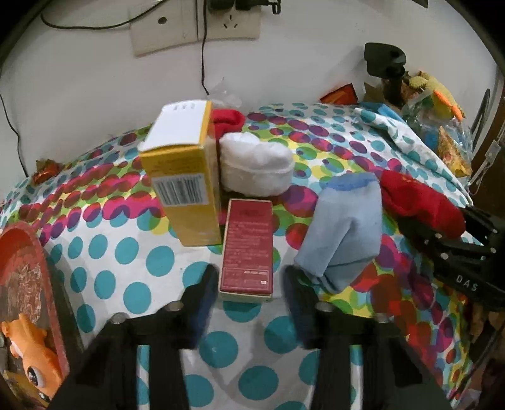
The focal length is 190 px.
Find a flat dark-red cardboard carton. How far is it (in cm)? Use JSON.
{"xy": [248, 261], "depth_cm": 10.2}
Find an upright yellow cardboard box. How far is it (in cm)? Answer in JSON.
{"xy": [186, 176], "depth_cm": 8.1}
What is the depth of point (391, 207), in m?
0.147
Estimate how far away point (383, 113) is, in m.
0.260
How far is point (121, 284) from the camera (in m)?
0.117
